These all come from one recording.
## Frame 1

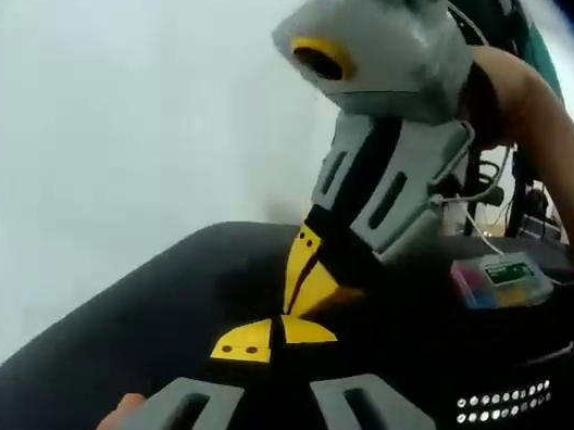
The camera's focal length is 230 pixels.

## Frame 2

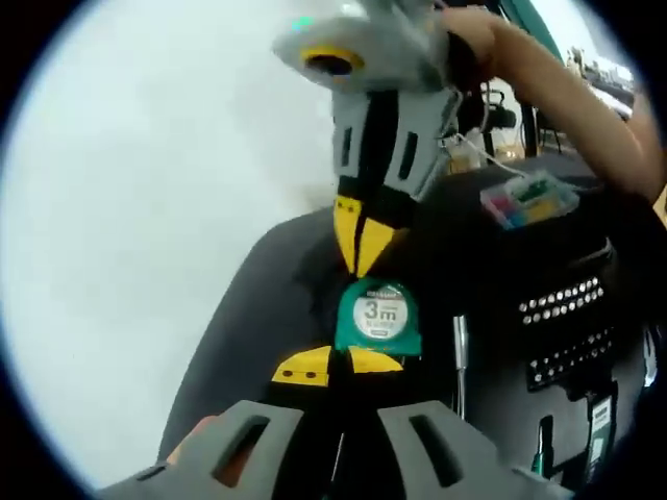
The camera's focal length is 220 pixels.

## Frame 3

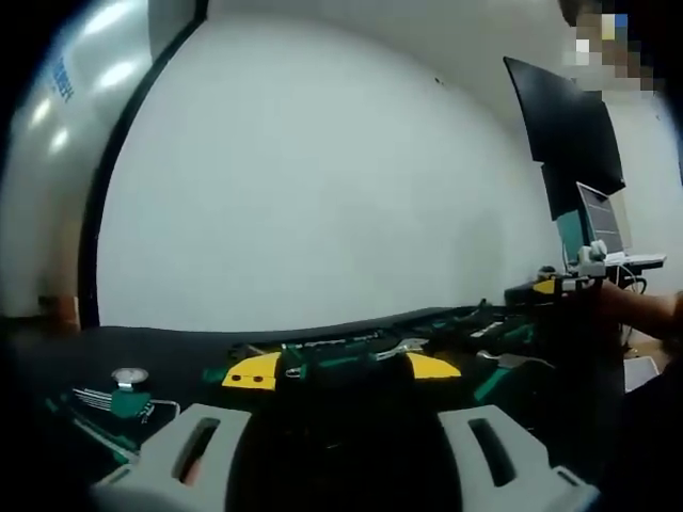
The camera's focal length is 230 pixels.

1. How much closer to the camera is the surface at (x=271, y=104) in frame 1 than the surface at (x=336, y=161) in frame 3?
157 millimeters.
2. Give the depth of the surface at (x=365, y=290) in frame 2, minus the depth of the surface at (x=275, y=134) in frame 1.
-462 millimeters.
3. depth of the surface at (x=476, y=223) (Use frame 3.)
Approx. 1054 millimeters.
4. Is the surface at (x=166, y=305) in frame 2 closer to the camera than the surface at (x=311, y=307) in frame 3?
Yes.
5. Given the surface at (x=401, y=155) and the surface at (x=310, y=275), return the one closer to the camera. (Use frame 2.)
The surface at (x=401, y=155).
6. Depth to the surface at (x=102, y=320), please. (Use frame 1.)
Approx. 168 millimeters.
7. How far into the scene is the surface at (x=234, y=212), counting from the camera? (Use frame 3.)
Approx. 575 millimeters.
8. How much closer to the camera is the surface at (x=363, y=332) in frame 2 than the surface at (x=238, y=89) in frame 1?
336 millimeters.
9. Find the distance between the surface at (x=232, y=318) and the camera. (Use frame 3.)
Approx. 545 millimeters.
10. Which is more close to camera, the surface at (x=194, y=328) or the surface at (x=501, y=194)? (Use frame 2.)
The surface at (x=501, y=194).
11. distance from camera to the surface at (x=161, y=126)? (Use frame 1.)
Approx. 317 millimeters.
